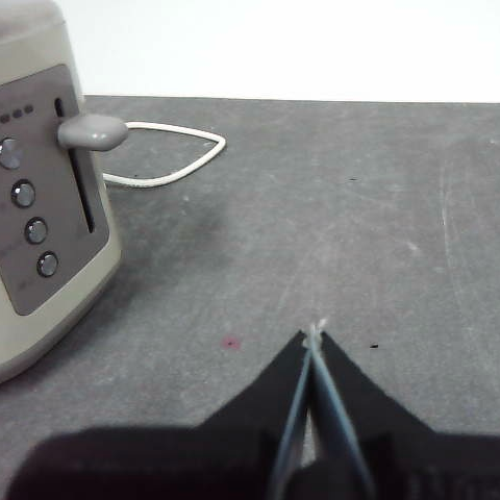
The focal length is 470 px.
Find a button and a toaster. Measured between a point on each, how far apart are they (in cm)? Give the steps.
Button: at (23, 193), depth ≈ 22.4 cm
Toaster: at (51, 249), depth ≈ 24.7 cm
Difference in the image plane ≈ 2.7 cm
Depth difference = 24.7 - 22.4 = 2.3 cm
Straight-line distance = sqrt(difference in the image plane^2 + depth difference^2) = sqrt(2.7^2 + 2.3^2) = 3.5 cm
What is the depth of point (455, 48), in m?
0.67
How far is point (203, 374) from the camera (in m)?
0.27
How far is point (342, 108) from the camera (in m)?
0.69
